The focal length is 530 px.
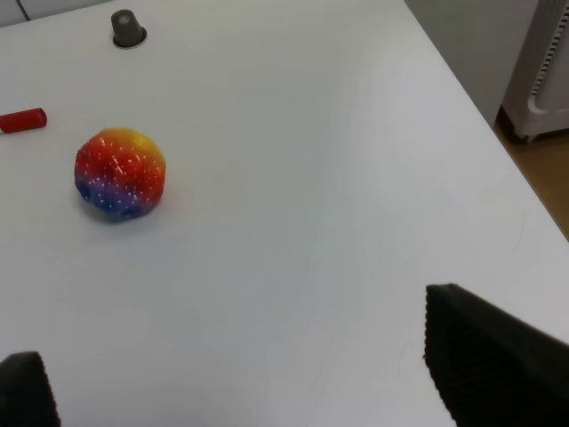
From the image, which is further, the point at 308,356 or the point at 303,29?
the point at 303,29

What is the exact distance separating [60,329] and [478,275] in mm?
290

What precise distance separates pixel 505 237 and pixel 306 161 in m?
0.164

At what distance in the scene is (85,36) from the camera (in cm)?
57.8

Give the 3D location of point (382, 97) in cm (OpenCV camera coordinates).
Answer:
(9.1, -10.8, 48.8)

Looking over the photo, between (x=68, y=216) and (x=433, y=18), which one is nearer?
(x=68, y=216)

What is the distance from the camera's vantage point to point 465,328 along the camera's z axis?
0.103 meters

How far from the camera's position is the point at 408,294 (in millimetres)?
368

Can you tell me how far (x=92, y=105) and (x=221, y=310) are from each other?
0.260m

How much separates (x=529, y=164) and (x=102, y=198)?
3.988 feet

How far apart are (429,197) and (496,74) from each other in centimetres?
71.6

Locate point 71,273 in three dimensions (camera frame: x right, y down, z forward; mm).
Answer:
(-155, 42, 398)

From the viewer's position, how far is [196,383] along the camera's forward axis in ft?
1.118

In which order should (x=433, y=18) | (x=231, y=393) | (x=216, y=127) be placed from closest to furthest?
1. (x=231, y=393)
2. (x=216, y=127)
3. (x=433, y=18)

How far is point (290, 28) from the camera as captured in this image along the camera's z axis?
22.11 inches

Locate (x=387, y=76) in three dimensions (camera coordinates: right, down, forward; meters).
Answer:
(0.098, -0.131, 0.504)

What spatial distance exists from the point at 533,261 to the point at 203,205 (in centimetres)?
24.7

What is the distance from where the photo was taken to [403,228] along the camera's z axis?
40.1 cm

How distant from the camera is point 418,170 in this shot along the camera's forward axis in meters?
0.433

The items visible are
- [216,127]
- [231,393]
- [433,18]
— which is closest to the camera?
[231,393]

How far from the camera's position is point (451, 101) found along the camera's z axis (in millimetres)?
477

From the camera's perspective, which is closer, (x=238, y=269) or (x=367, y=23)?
(x=238, y=269)

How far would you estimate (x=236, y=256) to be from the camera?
396 millimetres
